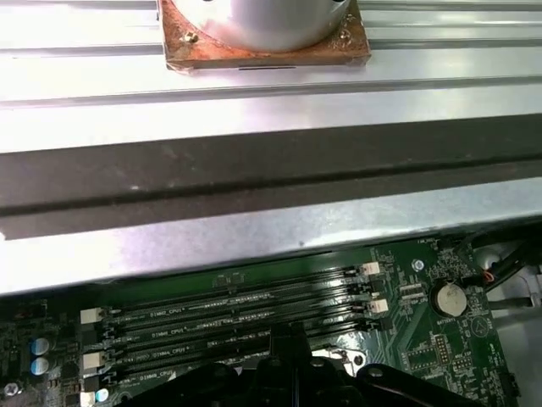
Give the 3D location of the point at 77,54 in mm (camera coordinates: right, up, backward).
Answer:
(-133, 105, -230)

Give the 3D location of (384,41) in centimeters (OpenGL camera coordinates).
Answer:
(9.5, 13.7, -27.6)

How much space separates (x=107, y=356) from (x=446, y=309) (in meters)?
0.190

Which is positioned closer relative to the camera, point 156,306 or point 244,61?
point 156,306

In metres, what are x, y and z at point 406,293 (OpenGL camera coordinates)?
(0.085, -0.054, -0.206)

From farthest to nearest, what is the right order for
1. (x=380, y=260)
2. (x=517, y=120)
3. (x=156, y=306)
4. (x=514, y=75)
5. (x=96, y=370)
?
(x=514, y=75)
(x=380, y=260)
(x=156, y=306)
(x=96, y=370)
(x=517, y=120)

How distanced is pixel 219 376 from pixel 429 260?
0.165 metres

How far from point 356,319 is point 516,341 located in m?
0.125

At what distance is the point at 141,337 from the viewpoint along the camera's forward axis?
17.3 centimetres

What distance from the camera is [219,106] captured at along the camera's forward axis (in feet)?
0.780

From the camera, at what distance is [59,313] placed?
6.77 inches

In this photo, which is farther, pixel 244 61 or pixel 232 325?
pixel 244 61

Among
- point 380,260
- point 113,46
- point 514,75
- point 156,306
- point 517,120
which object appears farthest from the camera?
point 514,75

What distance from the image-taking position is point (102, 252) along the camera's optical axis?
0.144 feet

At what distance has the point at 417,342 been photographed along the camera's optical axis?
0.200 meters

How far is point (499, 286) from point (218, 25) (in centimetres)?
27.0

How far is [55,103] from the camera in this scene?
0.218 m

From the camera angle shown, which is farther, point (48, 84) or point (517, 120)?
point (48, 84)

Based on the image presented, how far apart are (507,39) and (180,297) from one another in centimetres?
35.0

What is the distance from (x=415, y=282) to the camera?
0.686 feet

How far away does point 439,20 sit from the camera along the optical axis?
0.958 feet

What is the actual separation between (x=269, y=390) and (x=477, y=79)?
303mm

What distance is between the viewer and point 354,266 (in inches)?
7.81
